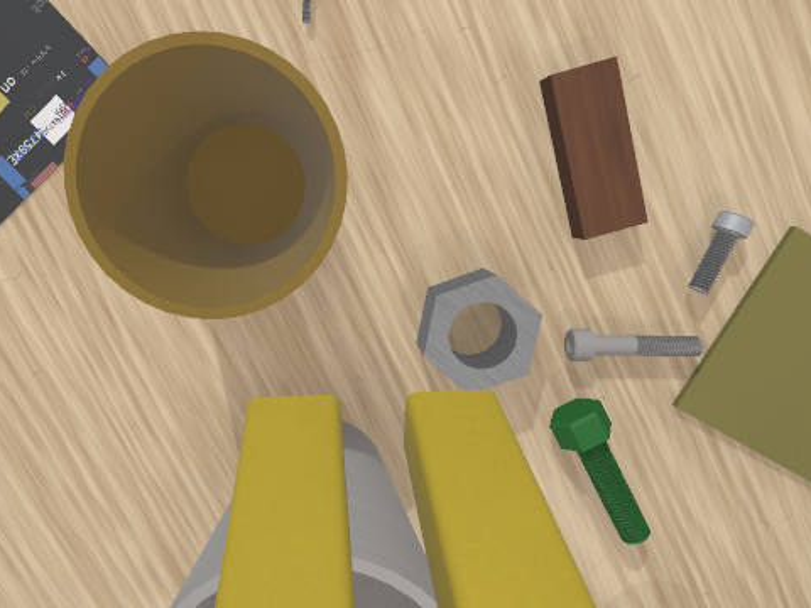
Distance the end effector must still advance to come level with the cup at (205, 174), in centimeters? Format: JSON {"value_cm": 15.7}
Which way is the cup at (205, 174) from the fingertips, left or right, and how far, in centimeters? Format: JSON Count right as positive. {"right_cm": -4.6}
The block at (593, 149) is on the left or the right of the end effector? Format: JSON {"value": "right"}
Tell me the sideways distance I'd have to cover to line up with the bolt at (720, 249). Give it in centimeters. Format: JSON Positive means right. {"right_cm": 14.1}
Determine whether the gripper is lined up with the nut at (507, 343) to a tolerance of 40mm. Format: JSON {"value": false}
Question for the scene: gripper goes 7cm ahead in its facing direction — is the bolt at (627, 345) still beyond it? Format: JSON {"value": true}
